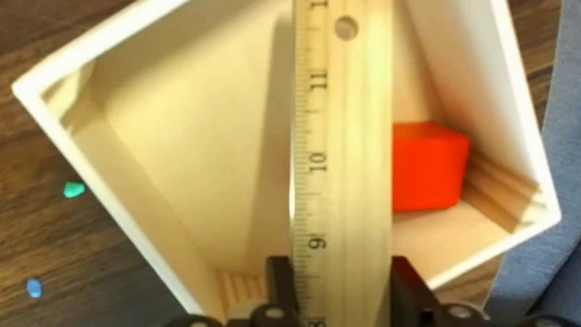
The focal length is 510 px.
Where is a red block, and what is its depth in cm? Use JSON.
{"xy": [429, 146], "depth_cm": 19.5}
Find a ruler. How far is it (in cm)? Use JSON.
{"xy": [341, 10], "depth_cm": 15.4}
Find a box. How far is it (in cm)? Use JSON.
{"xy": [156, 100], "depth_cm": 20.2}
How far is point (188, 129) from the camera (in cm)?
20.9
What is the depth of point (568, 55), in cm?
87.2
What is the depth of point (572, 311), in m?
1.064
